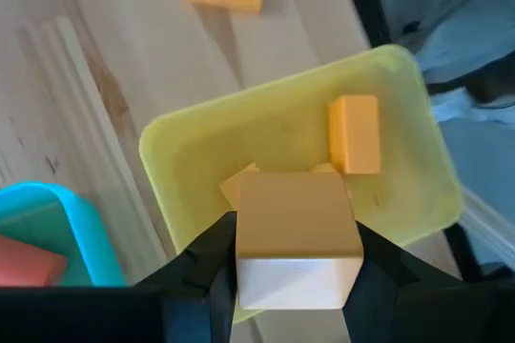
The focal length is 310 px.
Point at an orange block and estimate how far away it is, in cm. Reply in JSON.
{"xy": [296, 237], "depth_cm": 7.6}
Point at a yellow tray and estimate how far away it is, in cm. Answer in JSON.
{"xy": [427, 181], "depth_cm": 23.8}
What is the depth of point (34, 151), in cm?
22.6
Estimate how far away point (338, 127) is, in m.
0.245
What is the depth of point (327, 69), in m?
0.204
